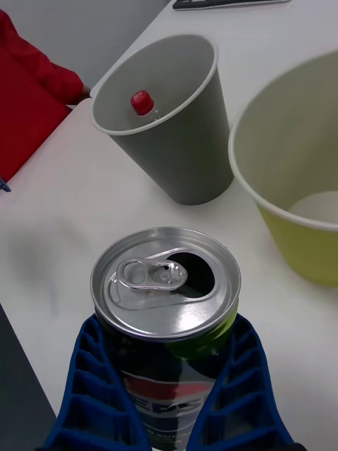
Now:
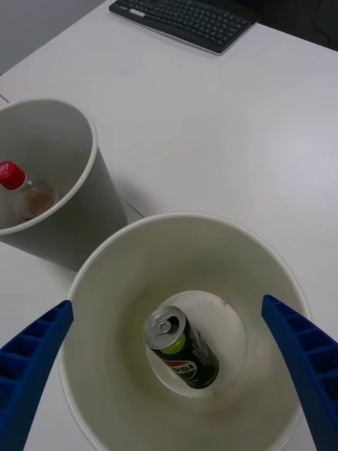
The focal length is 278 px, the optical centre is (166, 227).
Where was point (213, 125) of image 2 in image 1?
[300, 56]
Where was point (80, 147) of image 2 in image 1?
[191, 77]
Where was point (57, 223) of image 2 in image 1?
[195, 114]
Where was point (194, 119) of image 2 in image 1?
[278, 58]
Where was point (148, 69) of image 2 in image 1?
[221, 36]
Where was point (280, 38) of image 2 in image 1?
out of view
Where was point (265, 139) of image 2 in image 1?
out of view
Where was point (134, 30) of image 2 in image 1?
[199, 14]
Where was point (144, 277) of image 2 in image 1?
[278, 161]
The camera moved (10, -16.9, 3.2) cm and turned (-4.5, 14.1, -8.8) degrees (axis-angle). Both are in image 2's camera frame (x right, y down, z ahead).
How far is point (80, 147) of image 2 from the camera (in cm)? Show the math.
Same point in image 1: (191, 77)
Lens distortion: small
With the camera's turn undone = (191, 77) rotated by (4.5, -14.1, 8.8) degrees = (148, 48)
Shift in y = 48 - 147 = -99 px
Pixels from centre = 48 - 227 = -179 px
Depth = (focal length · move down - pixels from centre · move ahead) / shift = (278 · (-16.9) - (-179) · 3.2) / (-99) = (-4698.2 - (-572.8)) / (-99) = -4125.4 / (-99) = 41.7 cm
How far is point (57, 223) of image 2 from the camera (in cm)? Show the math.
Same point in image 1: (195, 114)
Lens distortion: small
With the camera's turn undone = (195, 114) rotated by (4.5, -14.1, 8.8) degrees = (146, 89)
Shift in y = 89 - 223 = -134 px
Pixels from centre = 89 - 227 = -138 px
Depth = (focal length · move down - pixels from centre · move ahead) / shift = (278 · (-16.9) - (-138) · 3.2) / (-134) = (-4698.2 - (-441.6)) / (-134) = -4256.6 / (-134) = 31.8 cm
